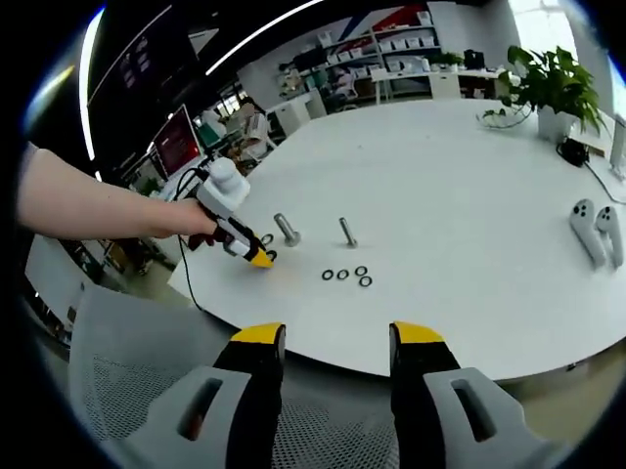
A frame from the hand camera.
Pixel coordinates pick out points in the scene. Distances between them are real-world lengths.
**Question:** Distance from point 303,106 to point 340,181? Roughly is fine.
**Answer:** about 3.63 m

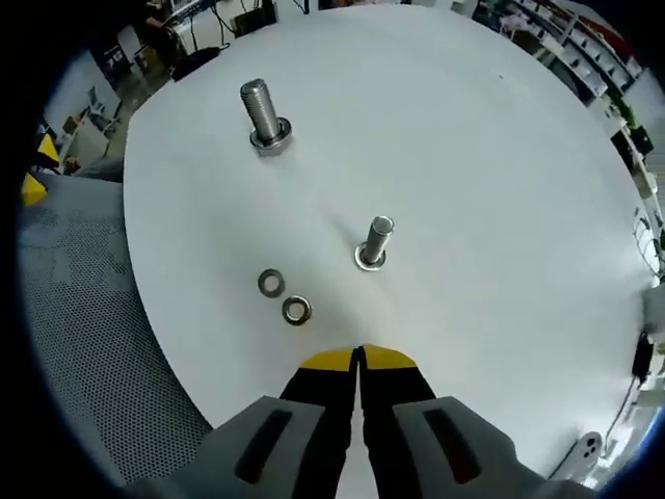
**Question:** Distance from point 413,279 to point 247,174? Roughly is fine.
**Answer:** about 0.16 m

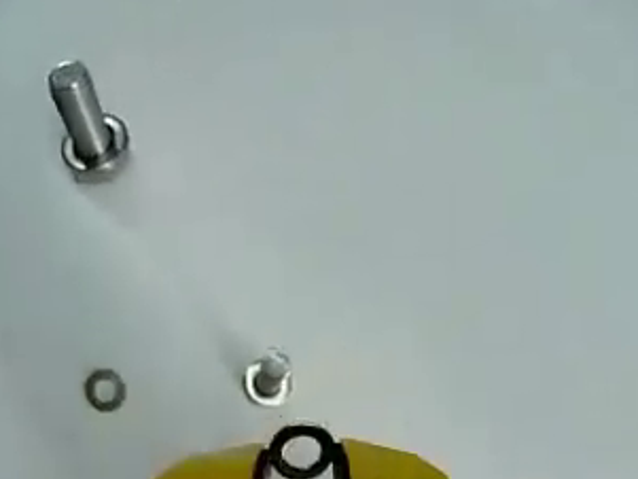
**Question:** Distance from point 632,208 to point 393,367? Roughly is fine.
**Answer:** about 0.24 m

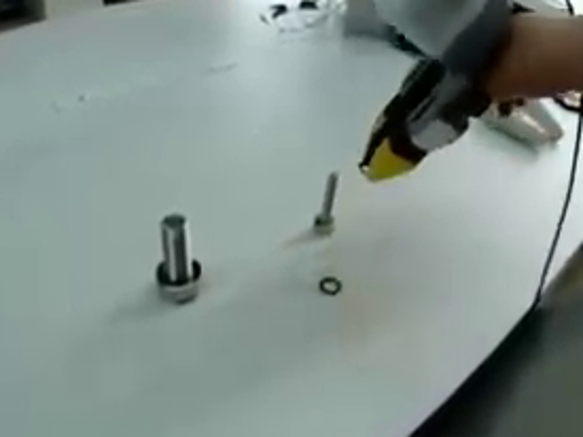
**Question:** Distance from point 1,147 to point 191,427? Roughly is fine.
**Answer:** about 0.44 m

